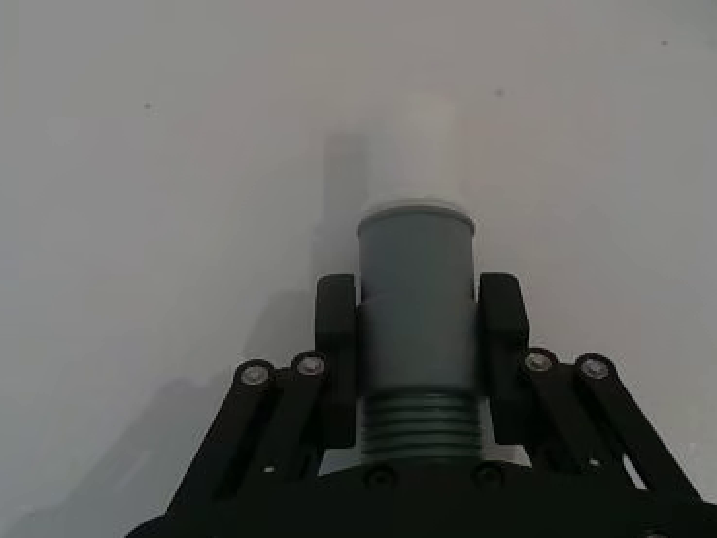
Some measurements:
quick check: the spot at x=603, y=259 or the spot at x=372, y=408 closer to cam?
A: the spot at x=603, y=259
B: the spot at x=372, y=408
B
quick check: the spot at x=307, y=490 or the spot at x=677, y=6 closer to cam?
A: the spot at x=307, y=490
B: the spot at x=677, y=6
A
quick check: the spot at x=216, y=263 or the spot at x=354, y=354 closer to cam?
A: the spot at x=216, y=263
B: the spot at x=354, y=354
B
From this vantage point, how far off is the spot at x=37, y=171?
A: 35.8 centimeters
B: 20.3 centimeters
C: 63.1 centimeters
B
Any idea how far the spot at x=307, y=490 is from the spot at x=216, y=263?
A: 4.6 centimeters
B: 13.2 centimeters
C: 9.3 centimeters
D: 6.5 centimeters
C
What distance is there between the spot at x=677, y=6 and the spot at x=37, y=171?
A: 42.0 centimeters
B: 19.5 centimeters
B
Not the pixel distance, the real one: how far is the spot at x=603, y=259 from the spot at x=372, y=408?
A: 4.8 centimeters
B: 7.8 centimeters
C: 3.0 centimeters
B
